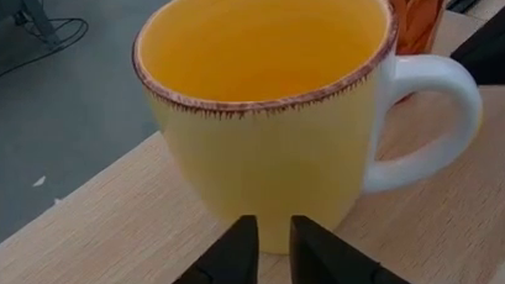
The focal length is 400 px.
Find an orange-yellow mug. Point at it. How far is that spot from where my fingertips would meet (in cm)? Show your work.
Where the fingertips would meet: at (280, 239), depth ~ 11.0 cm
Orange-yellow mug: at (272, 72), depth ~ 16.5 cm
Forward = object depth - fingertip depth = 16.5 - 11.0 = 5.5 cm
Right of the fingertips ~ 0.2 cm
Down from the fingertips ~ -5.9 cm
Total distance = sqrt(forward**2 + right**2 + down**2) = sqrt(5.5**2 + 0.2**2 + (-5.9)**2) = 8.1 cm
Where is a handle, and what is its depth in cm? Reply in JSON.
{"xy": [429, 72], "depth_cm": 12.1}
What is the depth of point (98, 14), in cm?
257.9
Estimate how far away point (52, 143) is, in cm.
179.1
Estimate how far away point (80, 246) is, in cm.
20.6
